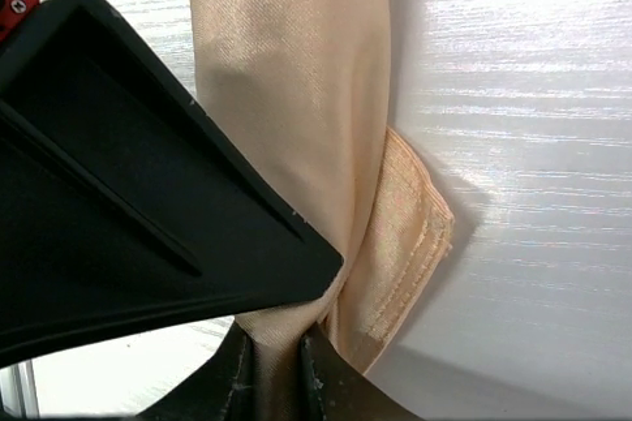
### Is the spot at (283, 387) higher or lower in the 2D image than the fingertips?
Lower.

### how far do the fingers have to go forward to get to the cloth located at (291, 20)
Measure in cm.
Approximately 3.4 centimetres.

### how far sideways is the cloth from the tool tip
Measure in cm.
Right: 0.4 centimetres.

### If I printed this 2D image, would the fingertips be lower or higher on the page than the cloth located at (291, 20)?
Lower.

